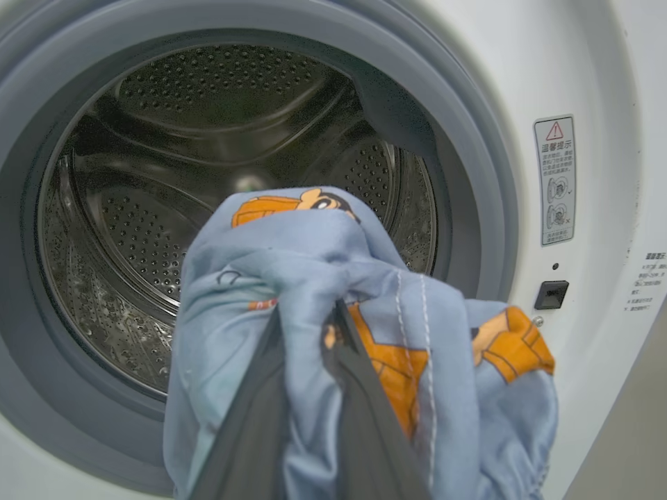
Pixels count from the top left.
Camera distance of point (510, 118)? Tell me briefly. Seen from the camera, point (510, 118) lies at a depth of 18.8 cm.
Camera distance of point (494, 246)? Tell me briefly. Seen from the camera, point (494, 246) lies at a depth of 21.8 cm.
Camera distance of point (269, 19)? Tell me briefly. Seen from the camera, point (269, 19) lies at a depth of 13.8 cm.
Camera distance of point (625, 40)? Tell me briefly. Seen from the camera, point (625, 40) lies at a depth of 16.7 cm.
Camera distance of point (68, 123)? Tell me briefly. Seen from the camera, point (68, 123) lies at a depth of 19.7 cm.
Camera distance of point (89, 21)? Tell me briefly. Seen from the camera, point (89, 21) lies at a depth of 12.4 cm.
